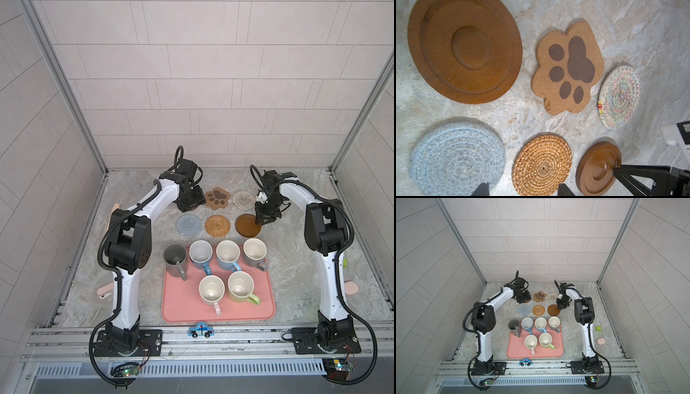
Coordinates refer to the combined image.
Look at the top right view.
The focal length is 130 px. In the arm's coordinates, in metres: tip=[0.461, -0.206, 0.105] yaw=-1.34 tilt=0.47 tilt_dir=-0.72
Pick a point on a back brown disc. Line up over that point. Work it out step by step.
Back brown disc: at (464, 47)
Where the gripper would land: (496, 141)
Gap right in the image ≈ -0.031 m
Gap up in the image ≈ 0.104 m
Image right, in the arm's axes = (cos(yaw), sin(yaw)) = (cos(-1.34), sin(-1.34)) = (0.229, -0.973)
Image up, in the arm's axes = (-sin(yaw), cos(yaw)) = (0.973, 0.229)
Move = gap right × image right + gap up × image up = -0.031 × (0.229, -0.973) + 0.104 × (0.973, 0.229) = (0.094, 0.054) m
New position = tip + move = (0.461, -0.206) + (0.094, 0.054) = (0.555, -0.152) m
Length of the move = √(0.094² + 0.054²) = 0.108 m
Lined up to begin with (within 0.02 m)? 0.108 ≥ 0.02, so no
